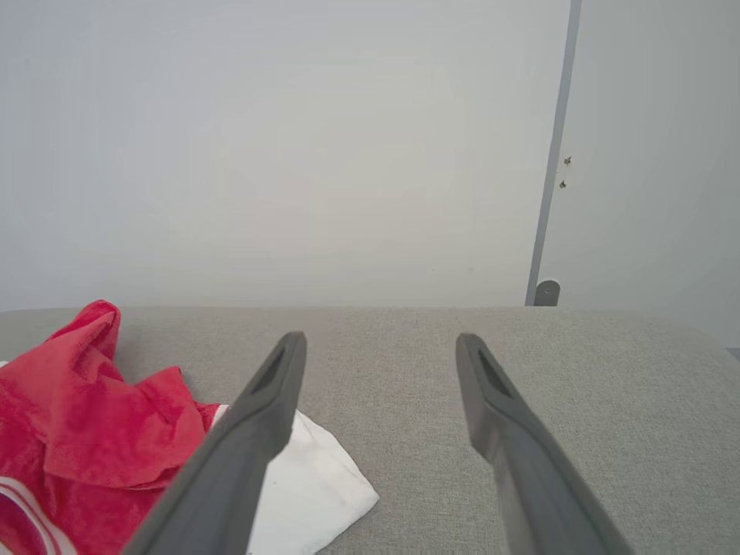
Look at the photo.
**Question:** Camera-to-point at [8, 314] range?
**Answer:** 0.585 m

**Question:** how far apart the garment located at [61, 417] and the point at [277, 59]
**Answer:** 0.488 m

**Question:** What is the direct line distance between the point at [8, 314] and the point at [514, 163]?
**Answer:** 0.809 m

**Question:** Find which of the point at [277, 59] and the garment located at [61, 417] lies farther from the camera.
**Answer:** The point at [277, 59]

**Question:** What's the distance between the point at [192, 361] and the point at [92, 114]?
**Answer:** 0.452 m

